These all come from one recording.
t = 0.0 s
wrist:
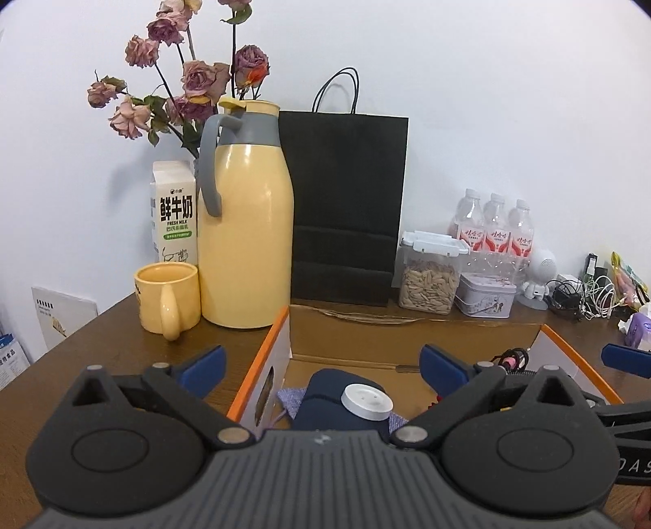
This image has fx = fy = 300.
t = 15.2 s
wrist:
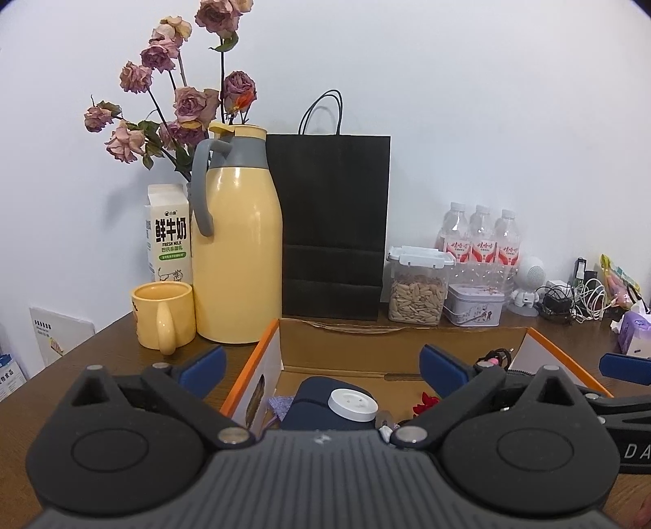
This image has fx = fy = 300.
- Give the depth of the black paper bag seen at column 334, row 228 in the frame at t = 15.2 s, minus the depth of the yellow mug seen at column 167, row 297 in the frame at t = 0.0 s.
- 191 millimeters
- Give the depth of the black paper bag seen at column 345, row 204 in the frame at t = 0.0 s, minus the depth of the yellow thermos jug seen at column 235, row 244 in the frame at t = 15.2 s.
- 104 millimeters
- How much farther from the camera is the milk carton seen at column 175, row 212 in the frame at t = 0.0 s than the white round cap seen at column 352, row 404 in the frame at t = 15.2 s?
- 235 millimeters
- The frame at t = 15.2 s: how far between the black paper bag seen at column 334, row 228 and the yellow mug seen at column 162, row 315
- approx. 314 millimeters
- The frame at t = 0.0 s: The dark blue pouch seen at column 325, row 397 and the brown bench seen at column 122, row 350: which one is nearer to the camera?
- the dark blue pouch
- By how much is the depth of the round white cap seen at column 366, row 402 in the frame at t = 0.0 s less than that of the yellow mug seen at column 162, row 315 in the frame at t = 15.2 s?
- 129 millimeters
